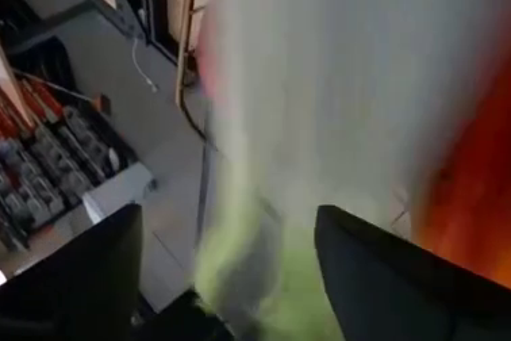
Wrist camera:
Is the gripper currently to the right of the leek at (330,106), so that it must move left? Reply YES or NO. NO
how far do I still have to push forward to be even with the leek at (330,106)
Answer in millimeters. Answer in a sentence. Depth-wise, along the approach, the leek at (330,106) lies in front of the fingers by 54 millimeters.
